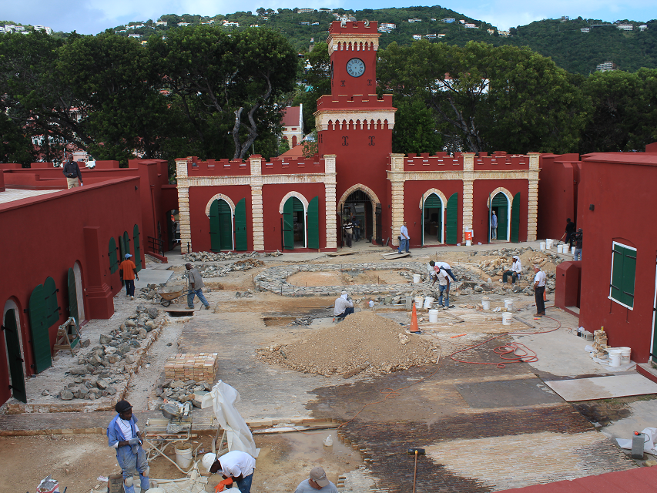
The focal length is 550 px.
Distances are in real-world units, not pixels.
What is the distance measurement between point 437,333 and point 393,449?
6.39 m

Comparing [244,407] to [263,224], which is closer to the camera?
[244,407]

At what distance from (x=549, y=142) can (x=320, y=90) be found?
690 inches

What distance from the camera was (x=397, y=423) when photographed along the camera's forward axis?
1041 cm

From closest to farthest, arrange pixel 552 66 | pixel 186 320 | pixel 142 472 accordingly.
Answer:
pixel 142 472 → pixel 186 320 → pixel 552 66

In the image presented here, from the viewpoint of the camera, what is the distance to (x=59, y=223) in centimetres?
1470

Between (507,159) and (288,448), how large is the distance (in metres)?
24.1

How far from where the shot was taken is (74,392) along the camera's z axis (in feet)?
36.6

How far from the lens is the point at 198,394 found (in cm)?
1147

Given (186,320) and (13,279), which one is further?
(186,320)

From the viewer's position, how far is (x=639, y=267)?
40.4 feet

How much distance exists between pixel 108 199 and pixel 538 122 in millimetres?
30461

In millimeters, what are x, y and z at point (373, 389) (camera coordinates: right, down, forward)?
(995, 3120, 11998)

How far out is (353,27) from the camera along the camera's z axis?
97.9 feet

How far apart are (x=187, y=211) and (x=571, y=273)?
1884 centimetres

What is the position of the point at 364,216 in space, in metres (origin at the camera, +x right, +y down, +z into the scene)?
(2.13, -1.74, 32.28)

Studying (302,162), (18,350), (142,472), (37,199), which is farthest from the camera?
(302,162)

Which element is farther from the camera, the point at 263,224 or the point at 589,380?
the point at 263,224

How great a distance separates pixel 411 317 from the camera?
16.1 metres

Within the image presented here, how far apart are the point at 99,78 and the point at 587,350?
3351 cm

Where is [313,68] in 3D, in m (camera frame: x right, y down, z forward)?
(-1.21, -14.01, 43.44)

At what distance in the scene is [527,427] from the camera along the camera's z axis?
10028 millimetres

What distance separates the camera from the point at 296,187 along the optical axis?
28633 mm
